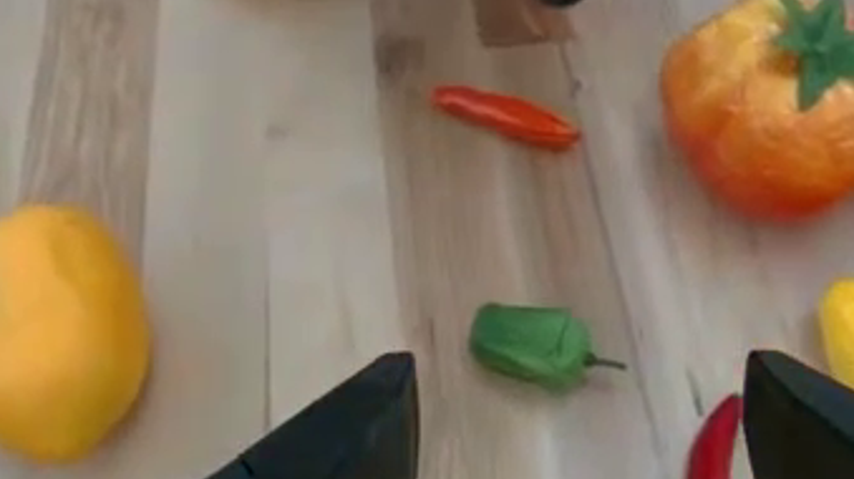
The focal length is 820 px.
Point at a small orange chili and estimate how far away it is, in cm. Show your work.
Pixel: (505, 112)
Edge pixels: (434, 91), (578, 139)
Apparent size = √((578 − 434)² + (139 − 91)²) = 152 px
Actual size ≈ 5.9 cm
Depth = focal length × actual size ÷ apparent size = 820 × 5.9 ÷ 152 = 31.8 cm
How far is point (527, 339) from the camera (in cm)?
25.5
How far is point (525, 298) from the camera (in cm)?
28.4
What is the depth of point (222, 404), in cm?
26.3
